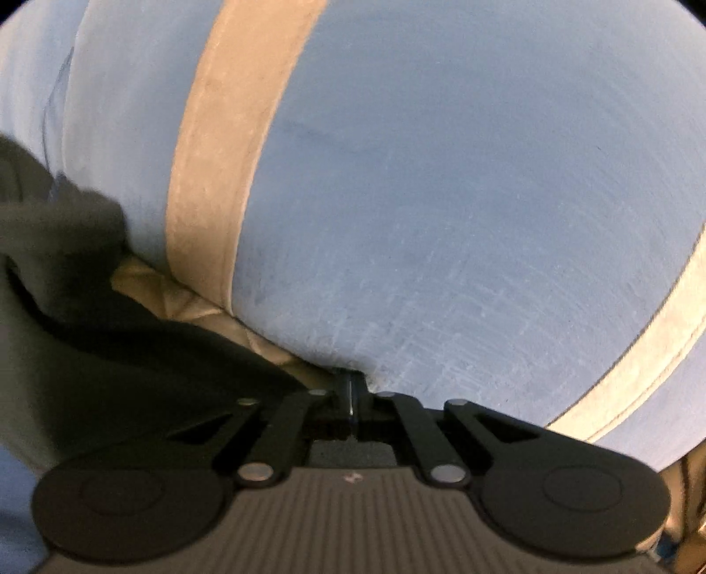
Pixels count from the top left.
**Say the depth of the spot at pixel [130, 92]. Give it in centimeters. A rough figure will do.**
~11 cm

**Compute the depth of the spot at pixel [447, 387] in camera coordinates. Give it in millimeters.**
~157 mm

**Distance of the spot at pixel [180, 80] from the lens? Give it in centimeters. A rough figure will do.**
~10 cm

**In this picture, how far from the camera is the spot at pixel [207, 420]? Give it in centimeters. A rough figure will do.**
~8 cm

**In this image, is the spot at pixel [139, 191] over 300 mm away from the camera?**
no

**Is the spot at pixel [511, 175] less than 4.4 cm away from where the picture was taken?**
no

